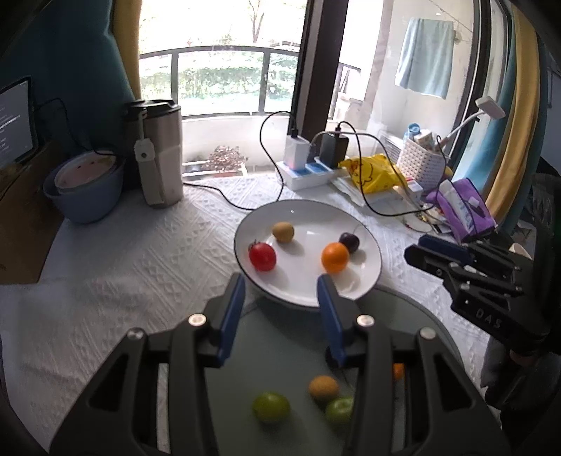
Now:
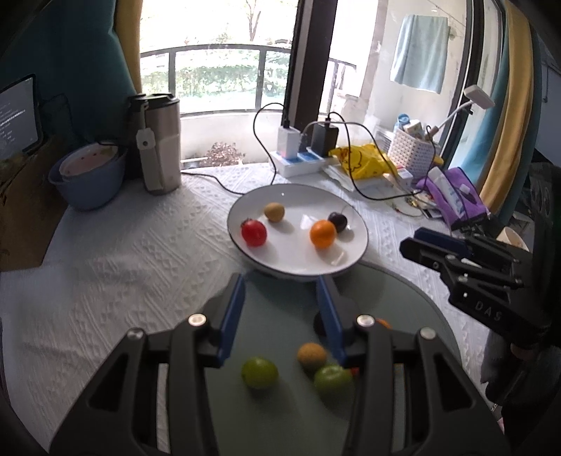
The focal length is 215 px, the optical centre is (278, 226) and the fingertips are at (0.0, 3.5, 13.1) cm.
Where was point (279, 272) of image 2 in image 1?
[290, 303]
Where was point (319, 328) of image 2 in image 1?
[330, 355]
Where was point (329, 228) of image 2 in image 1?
[342, 251]
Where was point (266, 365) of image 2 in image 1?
[278, 400]
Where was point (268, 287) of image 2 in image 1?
[279, 317]
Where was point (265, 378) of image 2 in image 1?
[276, 412]
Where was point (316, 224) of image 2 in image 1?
[328, 247]
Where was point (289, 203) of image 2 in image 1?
[298, 221]
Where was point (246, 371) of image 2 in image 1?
[258, 407]
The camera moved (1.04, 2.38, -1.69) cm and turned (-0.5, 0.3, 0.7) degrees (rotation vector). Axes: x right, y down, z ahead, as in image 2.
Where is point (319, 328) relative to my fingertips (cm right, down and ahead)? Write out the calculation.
Same point in image 1: (330, 355)
Lens distortion: too large to triangulate
Depth ≈ 17.6 cm
Right of the camera ≈ 3.7 cm
Down from the camera ≈ 9.1 cm
Offset = (right, down, depth) - fingertips = (3.7, 9.1, 17.6) - (0.0, 3.5, 13.1) = (3.7, 5.6, 4.5) cm
Would closing now pinch that exact spot? no
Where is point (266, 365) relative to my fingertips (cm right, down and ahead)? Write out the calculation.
Same point in image 1: (278, 400)
Lens distortion: too large to triangulate
Depth ≈ 13.8 cm
Right of the camera ≈ -0.9 cm
Down from the camera ≈ 10.5 cm
Offset = (right, down, depth) - fingertips = (-0.9, 10.5, 13.8) - (0.0, 3.5, 13.1) = (-0.9, 7.0, 0.7) cm
Would closing now pinch that exact spot? no
